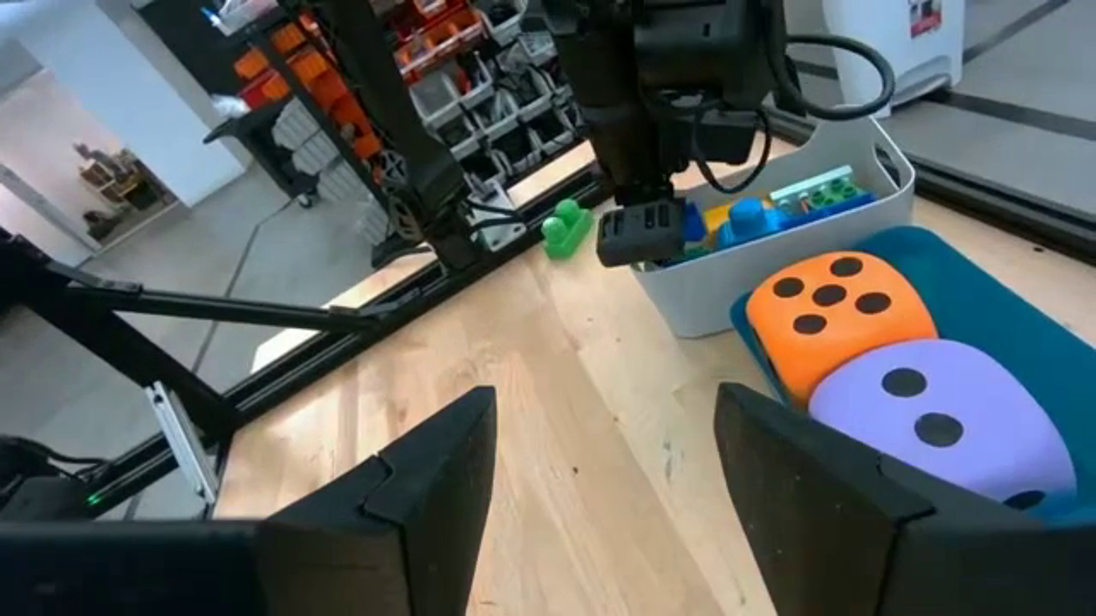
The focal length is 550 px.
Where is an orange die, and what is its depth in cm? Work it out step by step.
Position in the image: (834, 307)
Edge pixels: (766, 350), (905, 279)
Span in pixels = sqrt((905 - 766)^2 + (350 - 279)^2) = 156 px
True span: about 8.0 cm
Distance = focal length * true span / span in pixels = 550 * 8.0 / 156 = 28.2 cm
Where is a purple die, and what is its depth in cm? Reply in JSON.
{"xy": [922, 399], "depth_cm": 24.1}
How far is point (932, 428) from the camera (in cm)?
23.1
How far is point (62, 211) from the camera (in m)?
4.707
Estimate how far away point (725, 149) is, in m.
0.340
